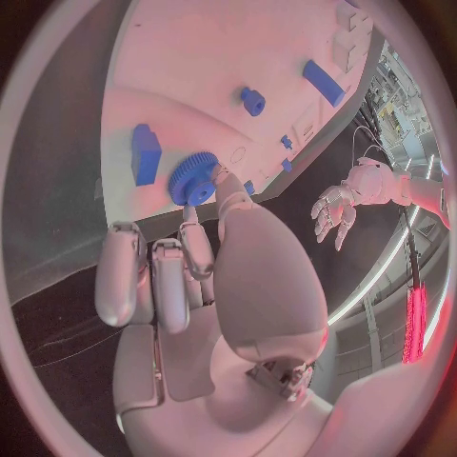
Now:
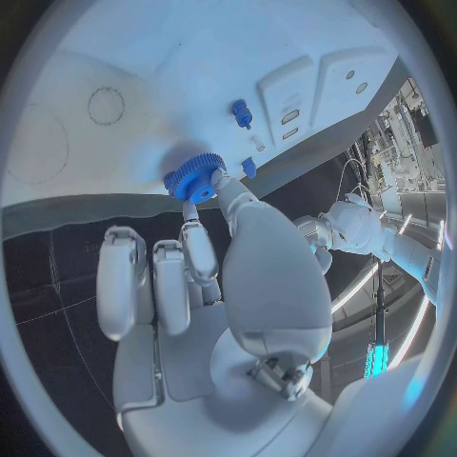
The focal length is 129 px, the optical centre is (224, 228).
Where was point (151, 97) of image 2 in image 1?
[252, 146]
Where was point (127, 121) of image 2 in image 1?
[240, 158]
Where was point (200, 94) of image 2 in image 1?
[269, 139]
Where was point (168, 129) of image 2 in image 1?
[254, 158]
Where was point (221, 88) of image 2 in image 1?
[277, 133]
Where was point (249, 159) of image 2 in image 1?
[286, 159]
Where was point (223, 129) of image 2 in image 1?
[275, 149]
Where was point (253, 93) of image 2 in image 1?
[290, 128]
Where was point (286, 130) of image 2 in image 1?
[306, 135]
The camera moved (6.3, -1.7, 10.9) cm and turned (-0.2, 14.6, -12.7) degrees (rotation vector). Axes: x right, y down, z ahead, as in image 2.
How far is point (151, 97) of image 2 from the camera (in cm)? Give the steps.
In image 1: (252, 146)
Lens distortion: too large to triangulate
Estimated depth ≈ 5.8 cm
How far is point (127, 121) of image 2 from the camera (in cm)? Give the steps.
In image 1: (240, 158)
Lens distortion: too large to triangulate
Estimated depth ≈ 6.2 cm
